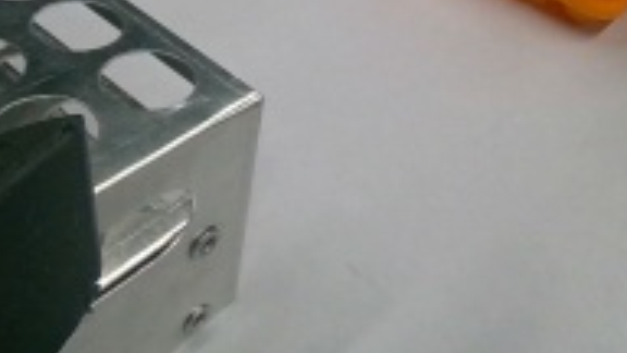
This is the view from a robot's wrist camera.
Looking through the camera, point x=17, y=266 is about 8 cm away.
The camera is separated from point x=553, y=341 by 20 cm.
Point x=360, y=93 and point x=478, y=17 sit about 8 cm from each other.
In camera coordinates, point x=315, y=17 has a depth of 29 cm.
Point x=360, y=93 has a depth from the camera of 26 cm.
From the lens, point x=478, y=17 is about 31 cm away.
